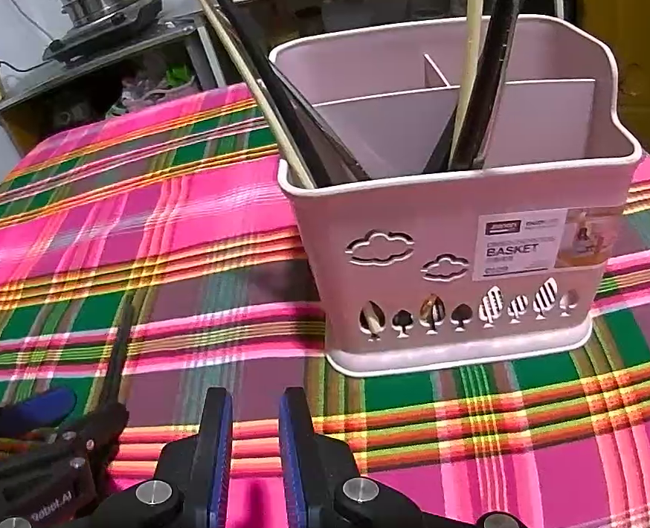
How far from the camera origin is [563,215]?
16.3 cm

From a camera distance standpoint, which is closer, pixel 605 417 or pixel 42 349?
pixel 605 417

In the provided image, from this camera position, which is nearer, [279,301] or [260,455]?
[260,455]

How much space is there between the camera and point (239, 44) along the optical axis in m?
0.155

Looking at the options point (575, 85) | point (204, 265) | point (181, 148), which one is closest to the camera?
point (575, 85)

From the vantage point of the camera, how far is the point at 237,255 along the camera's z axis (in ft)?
1.020

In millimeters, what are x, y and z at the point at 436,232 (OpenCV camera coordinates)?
(43, -12, 170)

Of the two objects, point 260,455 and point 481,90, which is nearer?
point 481,90

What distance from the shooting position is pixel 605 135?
171 millimetres

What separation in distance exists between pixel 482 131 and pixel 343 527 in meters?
0.125

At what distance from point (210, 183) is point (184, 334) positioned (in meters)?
0.166

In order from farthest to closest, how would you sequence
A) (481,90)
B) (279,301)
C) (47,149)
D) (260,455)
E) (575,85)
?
(47,149) → (279,301) → (260,455) → (575,85) → (481,90)

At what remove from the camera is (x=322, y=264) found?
0.611 feet

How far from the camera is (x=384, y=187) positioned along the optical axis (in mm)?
156

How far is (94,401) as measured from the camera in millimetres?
242

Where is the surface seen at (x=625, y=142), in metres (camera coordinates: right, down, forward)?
(0.127, -0.051, 0.156)

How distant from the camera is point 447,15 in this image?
1.359m

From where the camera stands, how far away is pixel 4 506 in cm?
11.7

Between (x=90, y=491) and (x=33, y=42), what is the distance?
1.795 metres

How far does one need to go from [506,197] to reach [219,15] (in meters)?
0.123

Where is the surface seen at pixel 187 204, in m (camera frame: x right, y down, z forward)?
(-0.116, -0.052, 0.375)

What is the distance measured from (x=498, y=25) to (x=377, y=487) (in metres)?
0.129

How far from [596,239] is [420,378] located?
108 millimetres
